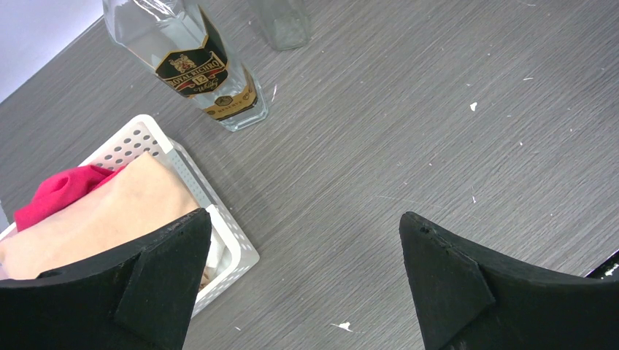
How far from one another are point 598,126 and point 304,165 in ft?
1.02

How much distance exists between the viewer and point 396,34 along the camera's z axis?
0.40m

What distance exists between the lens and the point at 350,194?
362 millimetres

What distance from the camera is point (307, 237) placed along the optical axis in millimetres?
362

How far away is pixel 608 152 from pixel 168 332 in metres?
0.41

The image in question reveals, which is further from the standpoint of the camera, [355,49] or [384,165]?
[355,49]

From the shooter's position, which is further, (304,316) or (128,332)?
(304,316)

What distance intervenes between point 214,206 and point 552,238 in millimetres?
332

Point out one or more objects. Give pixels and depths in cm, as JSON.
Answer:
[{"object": "white basket", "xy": [182, 171], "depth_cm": 32.3}, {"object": "whisky bottle", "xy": [204, 65], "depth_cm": 28.0}]

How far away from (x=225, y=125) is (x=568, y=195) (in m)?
0.38

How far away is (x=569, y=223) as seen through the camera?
0.31m

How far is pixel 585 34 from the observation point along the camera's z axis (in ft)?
1.13

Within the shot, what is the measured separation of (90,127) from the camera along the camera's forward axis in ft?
1.55

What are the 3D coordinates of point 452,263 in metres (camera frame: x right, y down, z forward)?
(0.042, 0.026, 0.093)

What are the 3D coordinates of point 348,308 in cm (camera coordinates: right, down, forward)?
(4.2, 14.0, 33.5)

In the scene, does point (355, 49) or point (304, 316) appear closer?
point (304, 316)

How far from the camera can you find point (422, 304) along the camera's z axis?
0.12 metres

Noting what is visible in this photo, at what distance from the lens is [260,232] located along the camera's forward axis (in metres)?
0.38
